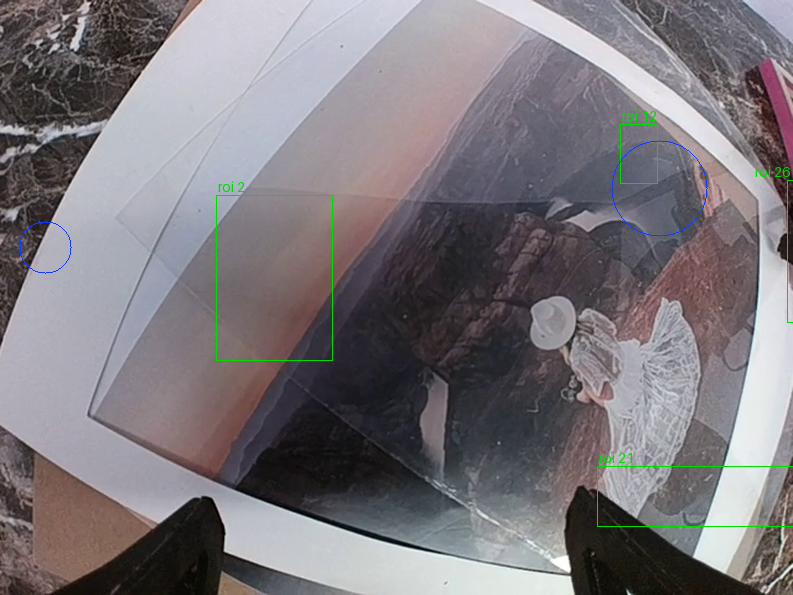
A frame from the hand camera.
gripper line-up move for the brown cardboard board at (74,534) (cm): 12.6 left and 4.6 down
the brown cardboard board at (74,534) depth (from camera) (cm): 11.9
